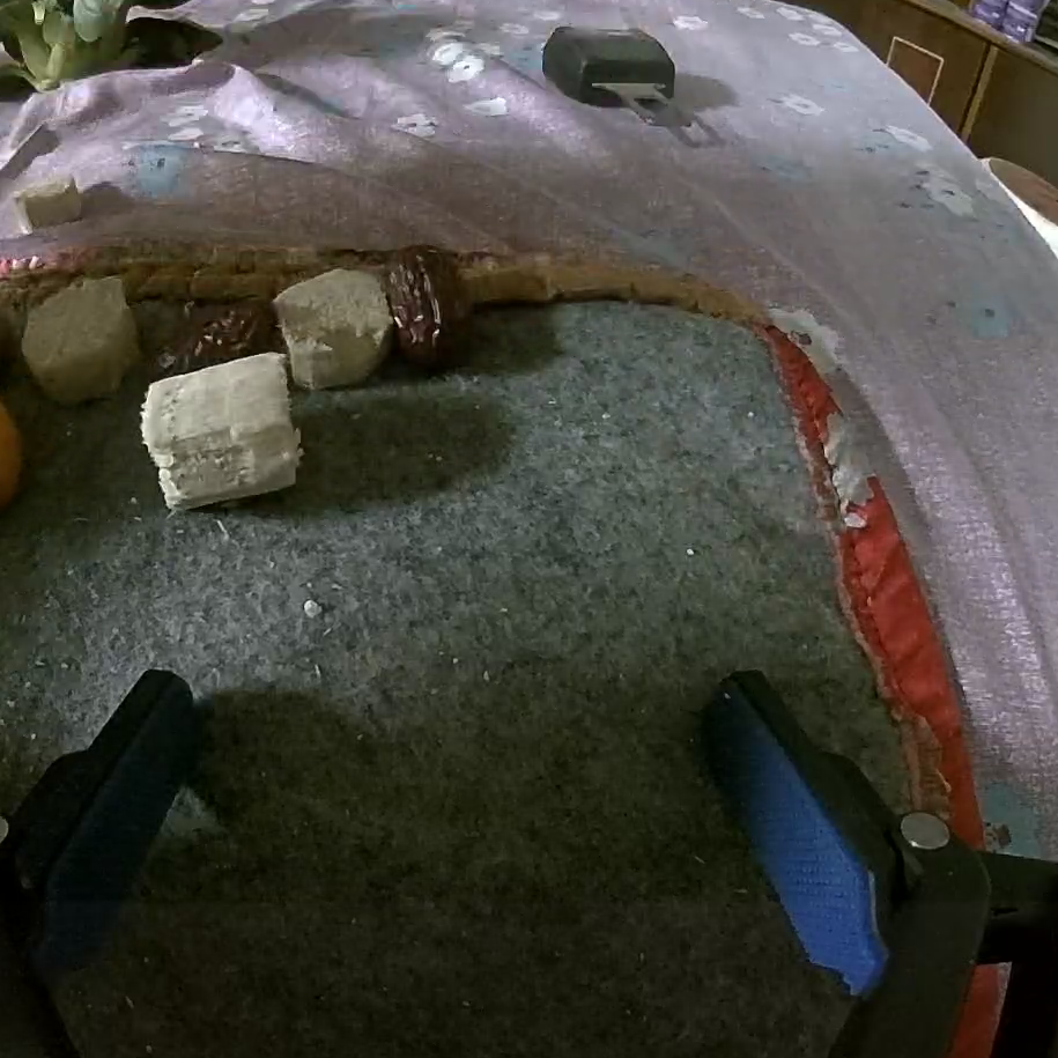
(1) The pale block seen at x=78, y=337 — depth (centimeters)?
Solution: ~14.3 cm.
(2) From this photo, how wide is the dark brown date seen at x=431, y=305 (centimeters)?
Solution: ~1.7 cm.
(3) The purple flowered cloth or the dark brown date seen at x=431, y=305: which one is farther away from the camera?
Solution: The purple flowered cloth.
